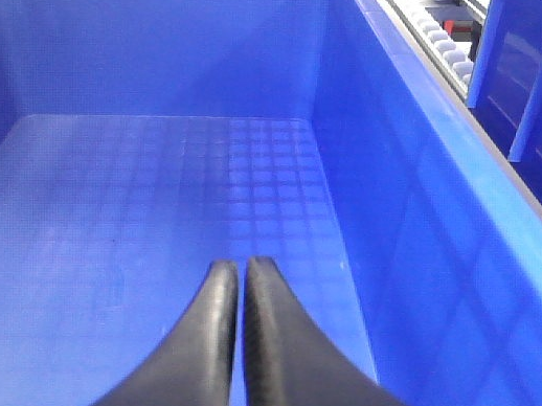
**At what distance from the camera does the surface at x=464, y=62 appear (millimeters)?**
approx. 662 mm

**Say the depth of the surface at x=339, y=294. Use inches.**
approx. 13.9 in

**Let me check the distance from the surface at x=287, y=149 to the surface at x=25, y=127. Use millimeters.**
approx. 255 mm

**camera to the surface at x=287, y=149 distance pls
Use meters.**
approx. 0.484 m

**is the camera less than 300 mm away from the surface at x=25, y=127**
no

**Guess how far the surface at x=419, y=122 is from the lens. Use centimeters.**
approx. 24.8 cm

